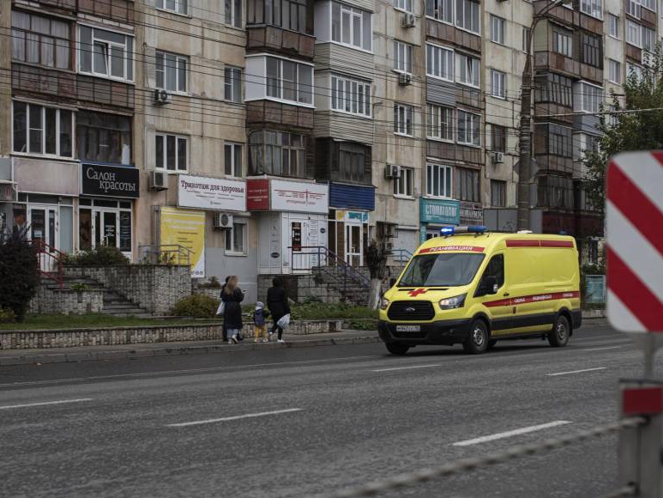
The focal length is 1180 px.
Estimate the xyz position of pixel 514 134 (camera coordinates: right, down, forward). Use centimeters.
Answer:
(965, -605, 6229)

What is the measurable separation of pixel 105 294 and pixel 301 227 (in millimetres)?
12245

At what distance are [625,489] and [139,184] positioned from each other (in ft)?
121

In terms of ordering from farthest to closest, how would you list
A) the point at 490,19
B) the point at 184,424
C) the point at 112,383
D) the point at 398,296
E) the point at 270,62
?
1. the point at 490,19
2. the point at 270,62
3. the point at 398,296
4. the point at 112,383
5. the point at 184,424

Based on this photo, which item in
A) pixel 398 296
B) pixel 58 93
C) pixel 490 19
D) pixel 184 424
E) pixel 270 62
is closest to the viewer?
pixel 184 424

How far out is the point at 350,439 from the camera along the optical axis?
9.96 meters

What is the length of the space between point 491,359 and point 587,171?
149ft

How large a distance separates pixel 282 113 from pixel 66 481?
122ft

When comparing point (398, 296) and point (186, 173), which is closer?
point (398, 296)

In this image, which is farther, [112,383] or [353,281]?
[353,281]

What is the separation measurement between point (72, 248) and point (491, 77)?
1154 inches

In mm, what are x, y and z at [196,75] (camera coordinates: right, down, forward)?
(-4850, -6224, 42405)

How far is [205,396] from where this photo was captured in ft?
46.2

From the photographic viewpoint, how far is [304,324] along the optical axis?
104ft

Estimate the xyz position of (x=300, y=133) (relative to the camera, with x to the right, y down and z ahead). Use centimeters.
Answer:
(-119, -446, 4552)

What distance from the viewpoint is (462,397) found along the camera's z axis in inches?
528

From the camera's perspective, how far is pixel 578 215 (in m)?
66.5

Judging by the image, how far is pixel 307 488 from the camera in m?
7.61

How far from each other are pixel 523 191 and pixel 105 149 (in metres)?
14.8

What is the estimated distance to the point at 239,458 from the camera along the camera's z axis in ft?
29.2

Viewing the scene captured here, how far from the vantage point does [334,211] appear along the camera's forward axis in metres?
48.3

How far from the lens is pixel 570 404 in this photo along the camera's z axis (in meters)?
12.5
